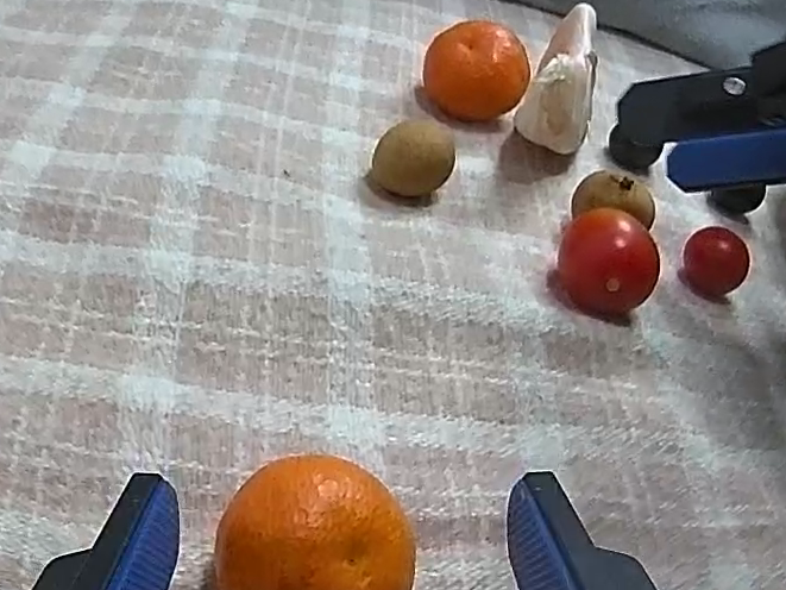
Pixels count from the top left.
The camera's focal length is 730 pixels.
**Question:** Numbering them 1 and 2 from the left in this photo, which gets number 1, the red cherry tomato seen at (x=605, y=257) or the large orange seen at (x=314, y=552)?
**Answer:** the large orange

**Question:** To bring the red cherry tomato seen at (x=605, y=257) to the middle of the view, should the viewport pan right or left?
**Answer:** right

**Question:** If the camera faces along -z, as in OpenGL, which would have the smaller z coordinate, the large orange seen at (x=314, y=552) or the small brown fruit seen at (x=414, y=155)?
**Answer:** the small brown fruit

